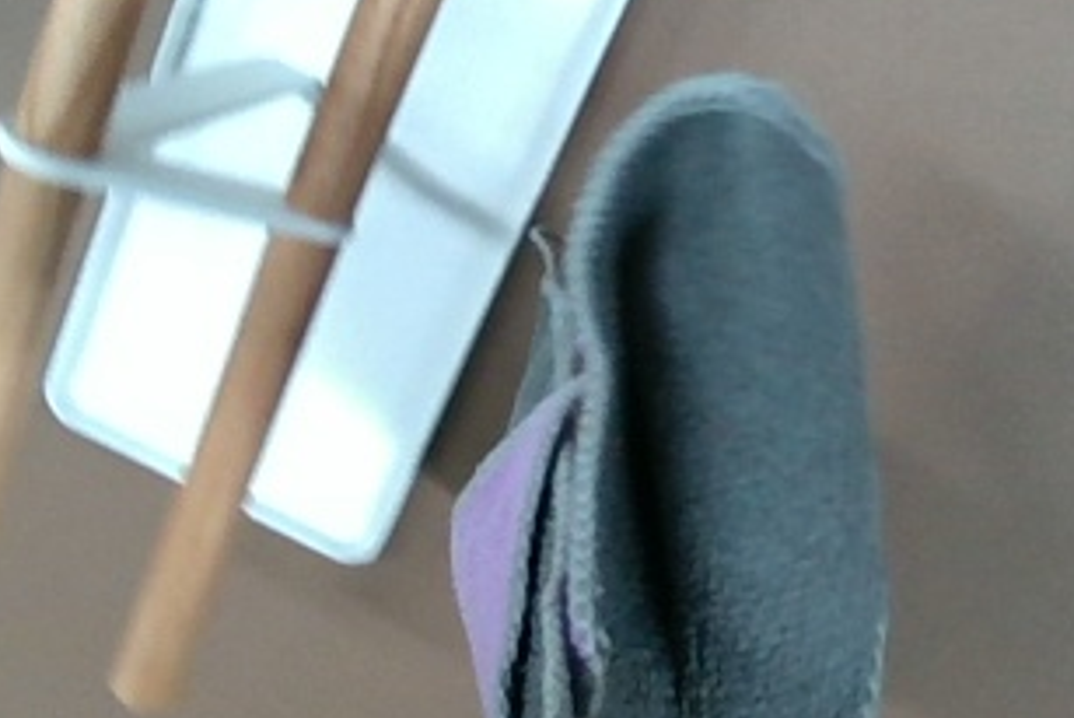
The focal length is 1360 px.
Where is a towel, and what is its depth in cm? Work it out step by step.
Location: (662, 541)
Edge pixels: (453, 539), (875, 500)
Apparent size = √((875 - 453)² + (539 - 500)²) = 424 px
Physical size ≈ 5.8 cm
Distance = focal length × physical size / apparent size = 1360 × 5.8 / 424 = 18.6 cm
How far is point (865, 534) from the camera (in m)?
0.188
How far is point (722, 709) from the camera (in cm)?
18.9
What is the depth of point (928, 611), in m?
0.379
